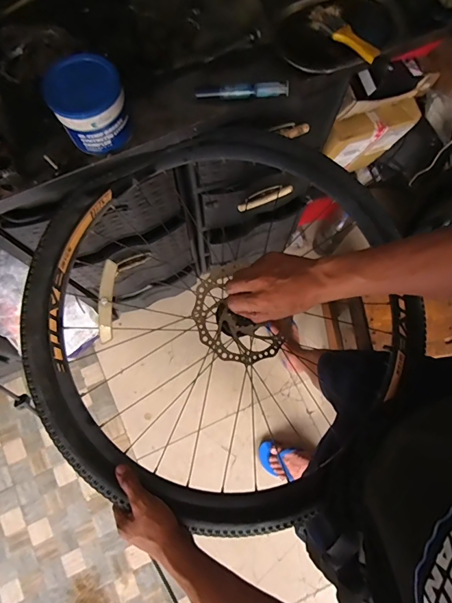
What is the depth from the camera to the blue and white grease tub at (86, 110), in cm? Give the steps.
Opposite edges: (71, 55), (103, 156)
Real size parallel to the image plane ≈ 15.2 cm
Size in pixels = √((103 − 71)² + (156 − 55)²) = 106 px
Focal length ≈ 380 px
Depth = focal length × real size ÷ size in pixels = 380 × 15.2 ÷ 106 = 54.5 cm
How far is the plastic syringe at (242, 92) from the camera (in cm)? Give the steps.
Opposite edges: (194, 95), (289, 88)
Real size parallel to the image plane ≈ 14.8 cm
Size in pixels = √((289 − 194)² + (95 − 88)²) = 95 px
Depth = focal length × real size ÷ size in pixels = 380 × 14.8 ÷ 95 = 59.2 cm
